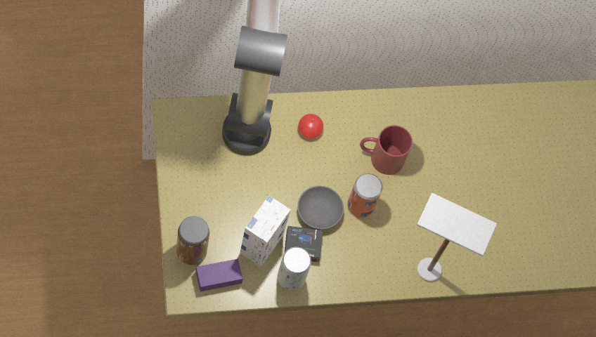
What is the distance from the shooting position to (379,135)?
3.17 m

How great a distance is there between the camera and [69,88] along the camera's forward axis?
4074 mm

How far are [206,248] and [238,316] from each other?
32.38 inches

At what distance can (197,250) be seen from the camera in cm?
301.7

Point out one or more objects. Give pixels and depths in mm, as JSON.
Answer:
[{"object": "can", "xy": [365, 195], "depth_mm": 3092}]

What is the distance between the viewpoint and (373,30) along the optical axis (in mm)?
3410

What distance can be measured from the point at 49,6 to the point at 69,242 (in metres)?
0.78

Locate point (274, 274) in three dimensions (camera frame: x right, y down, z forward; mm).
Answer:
(-54, 245, 3121)

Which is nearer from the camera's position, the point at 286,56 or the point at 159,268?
the point at 286,56

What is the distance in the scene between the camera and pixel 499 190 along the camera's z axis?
10.727 feet

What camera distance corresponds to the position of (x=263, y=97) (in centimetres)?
297.2

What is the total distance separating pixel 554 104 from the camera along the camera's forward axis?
3381 millimetres

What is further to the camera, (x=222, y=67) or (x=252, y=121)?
(x=222, y=67)

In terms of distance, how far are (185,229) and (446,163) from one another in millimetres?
695

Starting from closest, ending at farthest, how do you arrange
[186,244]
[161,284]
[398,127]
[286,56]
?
[186,244]
[398,127]
[286,56]
[161,284]

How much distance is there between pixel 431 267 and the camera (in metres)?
3.13

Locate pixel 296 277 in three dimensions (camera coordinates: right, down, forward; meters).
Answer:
(-0.002, 0.245, 3.021)

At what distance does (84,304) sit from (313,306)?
0.95 metres
